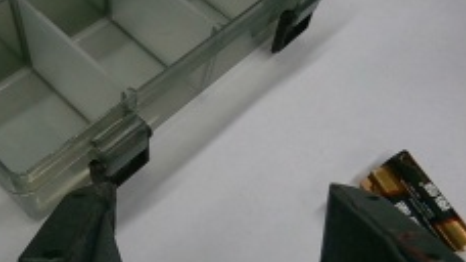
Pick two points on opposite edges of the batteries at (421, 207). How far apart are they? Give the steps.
Real span ≈ 5.0 cm
Endpoints: (378, 164), (465, 251)
Apparent span = √((465 − 378)² + (251 − 164)²) = 123 px
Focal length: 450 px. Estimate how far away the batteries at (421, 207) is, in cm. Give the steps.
Distance = focal length × real span ÷ apparent span = 450 × 5.0 ÷ 123 = 18.3 cm
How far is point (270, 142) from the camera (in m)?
0.206
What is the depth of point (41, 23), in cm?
16.5
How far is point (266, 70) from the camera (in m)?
0.224
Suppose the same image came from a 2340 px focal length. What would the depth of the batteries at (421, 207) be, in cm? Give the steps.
Distance = focal length × real span ÷ apparent span = 2340 × 5.0 ÷ 123 = 95.1 cm
